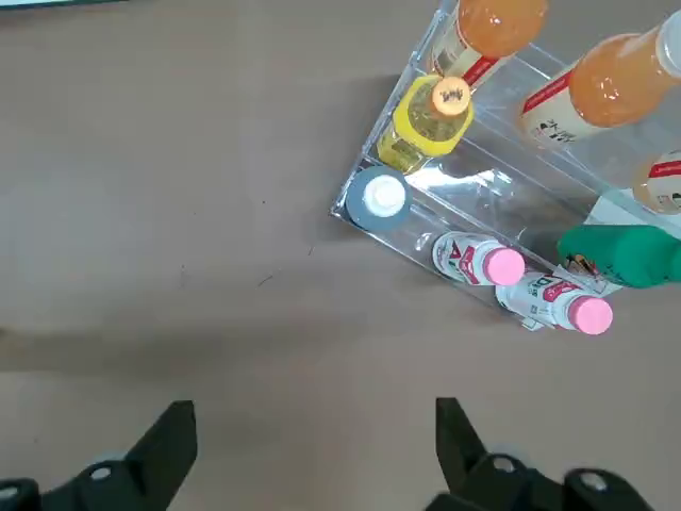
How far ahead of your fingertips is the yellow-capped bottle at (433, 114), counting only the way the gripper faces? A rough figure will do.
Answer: 7 inches.
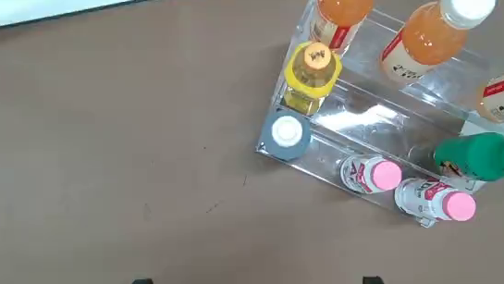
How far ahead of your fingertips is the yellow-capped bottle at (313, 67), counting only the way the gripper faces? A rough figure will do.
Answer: 9 inches.
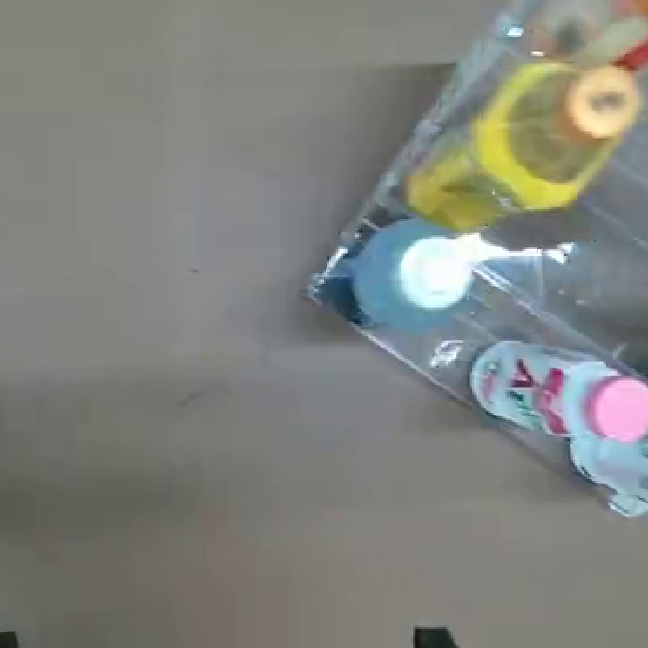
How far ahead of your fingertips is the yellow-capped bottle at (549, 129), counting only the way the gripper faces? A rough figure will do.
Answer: 6 inches.
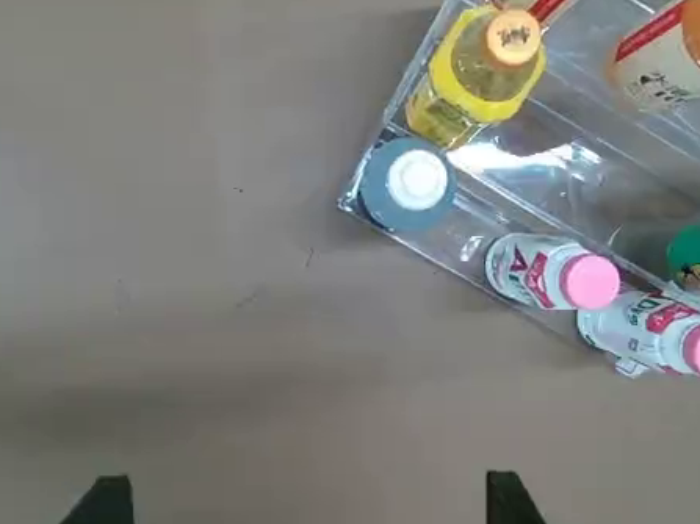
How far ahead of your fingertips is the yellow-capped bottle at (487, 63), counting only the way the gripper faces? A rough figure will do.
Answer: 7 inches.
